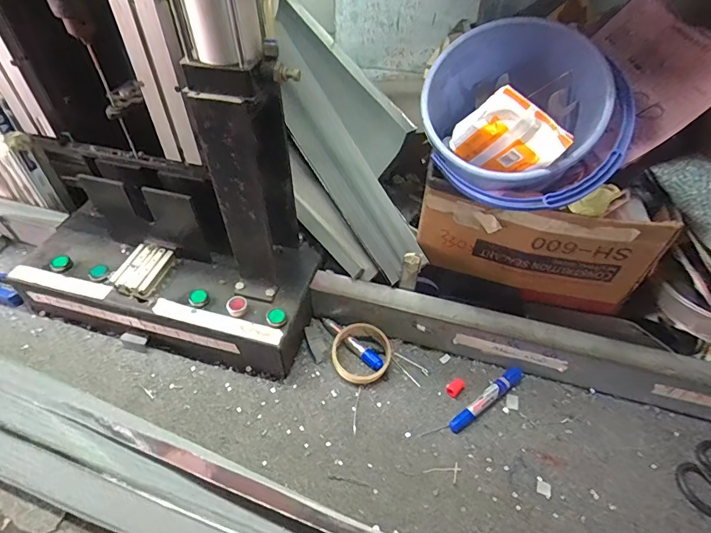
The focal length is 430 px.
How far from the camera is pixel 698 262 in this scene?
1.838ft

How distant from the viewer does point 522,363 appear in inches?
25.51

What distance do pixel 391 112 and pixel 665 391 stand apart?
54.0 cm

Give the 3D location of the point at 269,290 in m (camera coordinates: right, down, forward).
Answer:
(-0.127, 0.036, 0.633)

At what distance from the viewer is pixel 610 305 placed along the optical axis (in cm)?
65.8

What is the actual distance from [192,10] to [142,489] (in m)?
0.527

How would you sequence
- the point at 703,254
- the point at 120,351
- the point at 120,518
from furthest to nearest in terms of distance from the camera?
the point at 120,351 → the point at 703,254 → the point at 120,518

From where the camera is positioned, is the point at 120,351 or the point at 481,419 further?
the point at 120,351

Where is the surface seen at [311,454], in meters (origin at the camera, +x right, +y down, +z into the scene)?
(-0.059, 0.248, 0.567)

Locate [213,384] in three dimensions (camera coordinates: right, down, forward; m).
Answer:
(-0.209, 0.175, 0.630)

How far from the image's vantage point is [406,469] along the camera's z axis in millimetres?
558

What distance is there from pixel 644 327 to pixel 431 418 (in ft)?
1.157

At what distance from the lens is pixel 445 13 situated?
626mm

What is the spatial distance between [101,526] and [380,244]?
1.642 ft

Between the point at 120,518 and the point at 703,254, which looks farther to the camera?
the point at 703,254

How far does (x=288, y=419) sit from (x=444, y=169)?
39.5 centimetres

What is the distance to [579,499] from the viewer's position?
535 millimetres

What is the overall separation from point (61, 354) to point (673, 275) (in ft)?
2.932

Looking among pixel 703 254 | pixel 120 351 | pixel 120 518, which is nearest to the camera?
pixel 120 518

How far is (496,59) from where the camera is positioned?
57.1 centimetres

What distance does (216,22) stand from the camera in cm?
38.5

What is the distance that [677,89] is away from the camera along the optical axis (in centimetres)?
59.0
